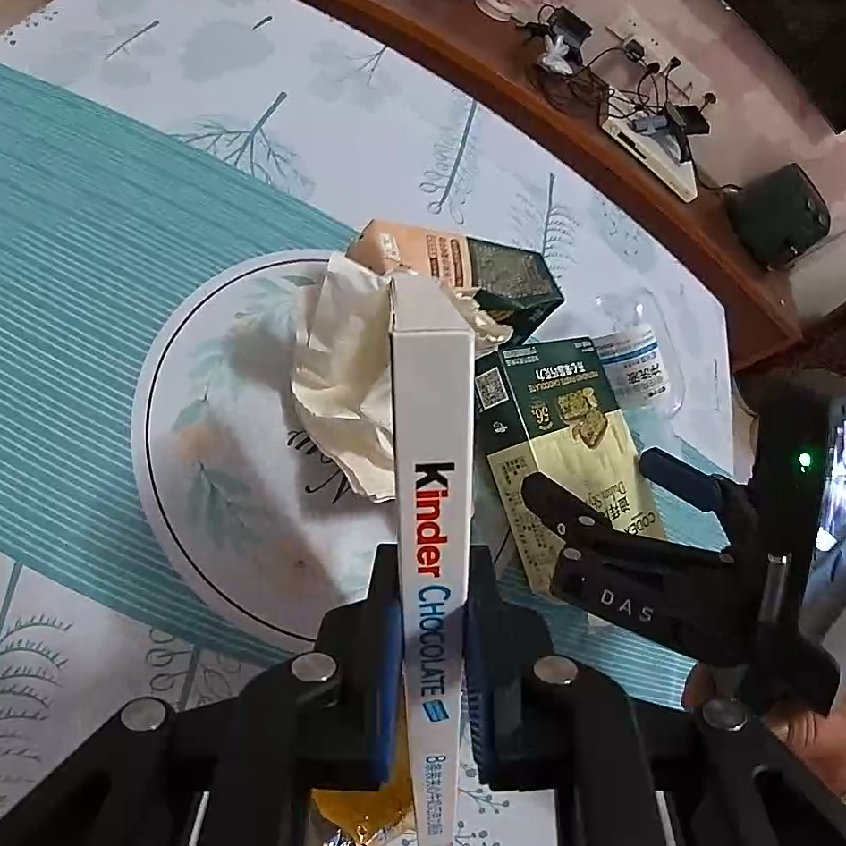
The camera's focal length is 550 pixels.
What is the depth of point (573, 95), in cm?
116.4
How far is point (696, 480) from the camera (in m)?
0.268
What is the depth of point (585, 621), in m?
0.281
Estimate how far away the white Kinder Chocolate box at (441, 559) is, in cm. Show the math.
Actual size ~ 1.2 cm
Endpoints: (397, 561), (468, 559)
Size in pixels = sqrt((468 - 397)**2 + (561 - 559)**2) = 71 px
Depth = focal length * actual size / size in pixels = 550 * 1.2 / 71 = 9.3 cm
